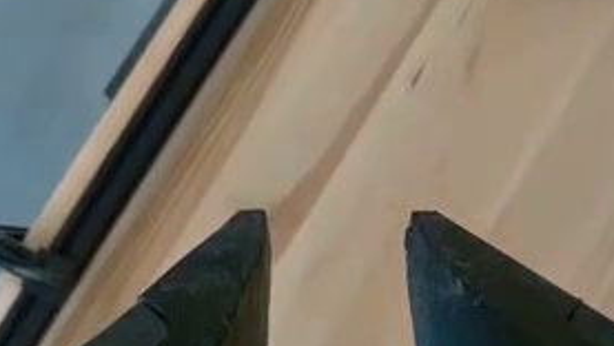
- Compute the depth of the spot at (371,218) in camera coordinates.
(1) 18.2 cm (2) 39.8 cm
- 2
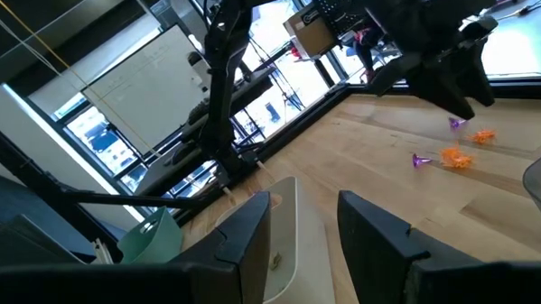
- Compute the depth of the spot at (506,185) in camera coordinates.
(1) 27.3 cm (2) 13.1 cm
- 1
